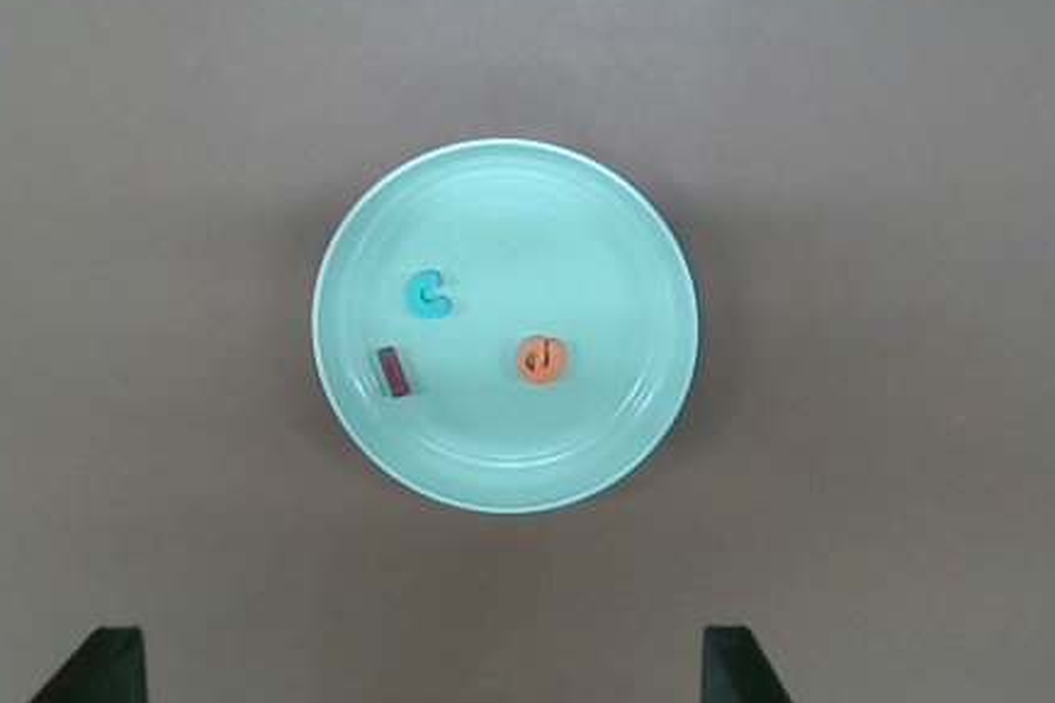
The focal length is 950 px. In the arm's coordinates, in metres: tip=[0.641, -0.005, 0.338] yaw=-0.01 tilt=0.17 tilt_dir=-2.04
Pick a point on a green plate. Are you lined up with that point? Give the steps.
Green plate: at (545, 244)
Going straight down, the gripper lands at: (517, 252)
Error right in the picture: about 0.014 m
Error up in the picture: about 0.004 m
Picture right, in the arm's axes = (cos(yaw), sin(yaw)) = (cos(-0.01), sin(-0.01)) = (1.000, -0.010)
Picture up, in the arm's axes = (-sin(yaw), cos(yaw)) = (0.010, 1.000)
Move = error right * picture right + error up * picture up = 0.014 * (1.000, -0.010) + 0.004 * (0.010, 1.000) = (0.014, 0.004) m
Goal = tip + move = (0.641, -0.005) + (0.014, 0.004) = (0.655, -0.001) m
Distance to move = sqrt(0.014^2 + 0.004^2) = 0.015 m
Lined up (within 0.02 m)? 0.015 < 0.02, so yes
